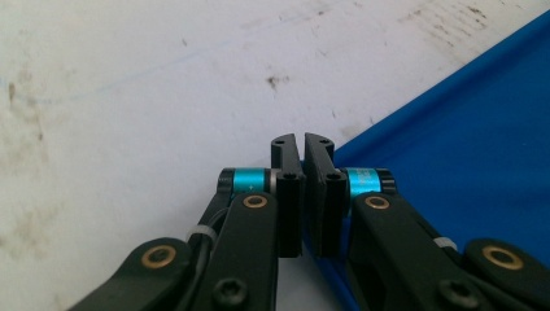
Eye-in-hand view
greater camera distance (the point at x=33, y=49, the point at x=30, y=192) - the point at x=33, y=49
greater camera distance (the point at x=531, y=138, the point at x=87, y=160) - the point at x=531, y=138
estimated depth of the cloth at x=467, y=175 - 129mm
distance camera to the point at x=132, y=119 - 135mm
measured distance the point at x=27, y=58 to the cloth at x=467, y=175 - 228mm
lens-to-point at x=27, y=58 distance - 148mm
